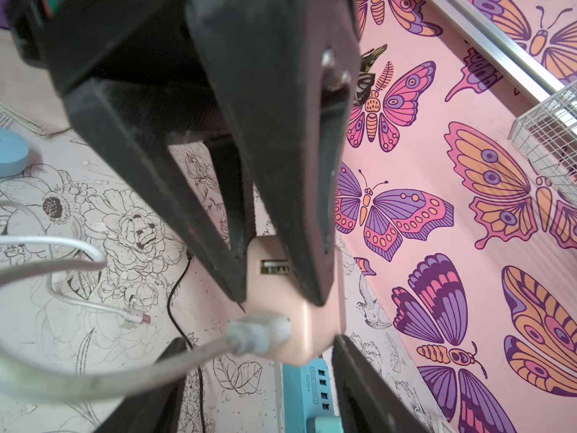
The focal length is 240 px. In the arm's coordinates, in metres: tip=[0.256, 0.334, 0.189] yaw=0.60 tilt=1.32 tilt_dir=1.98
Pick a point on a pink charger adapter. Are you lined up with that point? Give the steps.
Pink charger adapter: at (294, 299)
Where the gripper would land if lowered straight down: (261, 351)
Error right in the image ≈ -0.007 m (measured parallel to the ground, though from here the point appears right of the landing spot)
Error up in the image ≈ 0.006 m
Image right, in the arm's axes = (cos(yaw), sin(yaw)) = (cos(0.60), sin(0.60)) = (0.825, 0.565)
Image up, in the arm's axes = (-sin(yaw), cos(yaw)) = (-0.565, 0.825)
Move = error right * image right + error up * image up = -0.007 * (0.825, 0.565) + 0.006 * (-0.565, 0.825) = (-0.009, 0.001) m
New position = tip + move = (0.256, 0.334) + (-0.009, 0.001) = (0.247, 0.335) m
Length of the move = sqrt((-0.009)^2 + 0.001^2) = 0.009 m
Lined up (within 0.02 m)? 0.009 < 0.02, so yes
